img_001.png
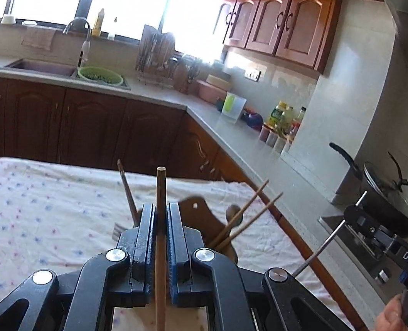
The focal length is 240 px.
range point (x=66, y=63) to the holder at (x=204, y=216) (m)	1.65
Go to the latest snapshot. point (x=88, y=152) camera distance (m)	1.31
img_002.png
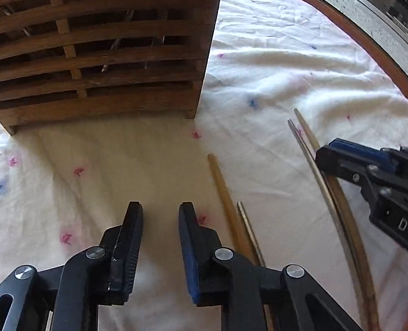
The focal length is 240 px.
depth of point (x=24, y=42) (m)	0.08
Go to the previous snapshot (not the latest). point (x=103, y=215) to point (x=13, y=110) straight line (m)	1.06
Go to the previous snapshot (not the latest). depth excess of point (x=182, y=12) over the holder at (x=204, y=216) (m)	1.41
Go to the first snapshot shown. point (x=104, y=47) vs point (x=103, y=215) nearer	point (x=103, y=215)
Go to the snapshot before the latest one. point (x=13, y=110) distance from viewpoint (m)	0.98
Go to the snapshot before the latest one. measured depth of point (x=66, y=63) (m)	1.40
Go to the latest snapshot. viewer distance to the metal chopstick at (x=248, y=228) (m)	0.13
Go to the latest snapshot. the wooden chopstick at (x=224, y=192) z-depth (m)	0.14
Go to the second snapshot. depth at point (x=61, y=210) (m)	0.11
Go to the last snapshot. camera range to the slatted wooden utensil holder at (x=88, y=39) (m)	0.09
